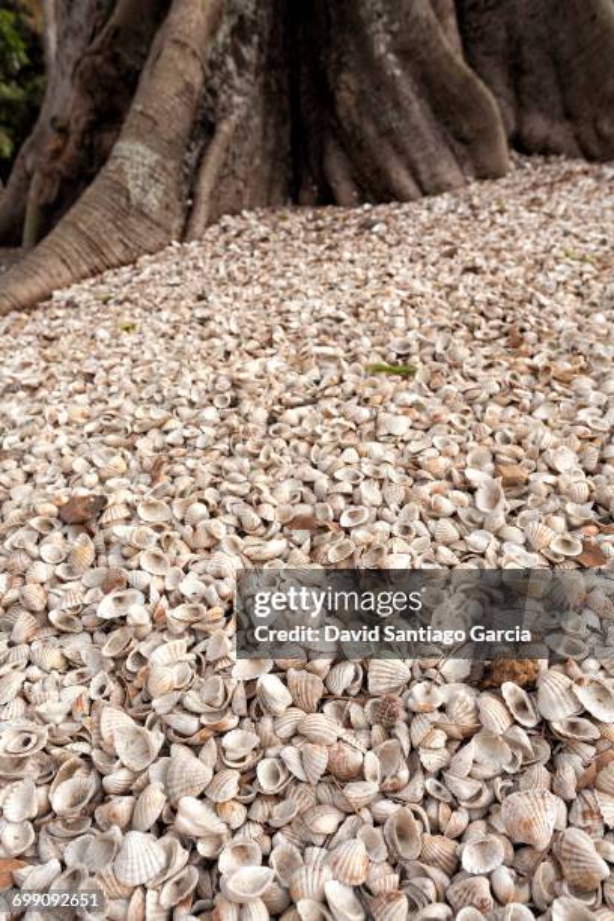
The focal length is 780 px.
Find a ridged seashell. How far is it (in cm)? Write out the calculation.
Location: (530, 817)
Endpoints: (521, 790), (541, 849)
Span in the image = sqrt((541 - 521)^2 + (849 - 790)^2) = 62 px
Actual span: about 3.6 cm
Distance = focal length * actual span / span in the image = 780 * 3.6 / 62 = 45.3 cm
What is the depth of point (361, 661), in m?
0.549
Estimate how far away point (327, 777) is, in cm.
49.0
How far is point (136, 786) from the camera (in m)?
0.487
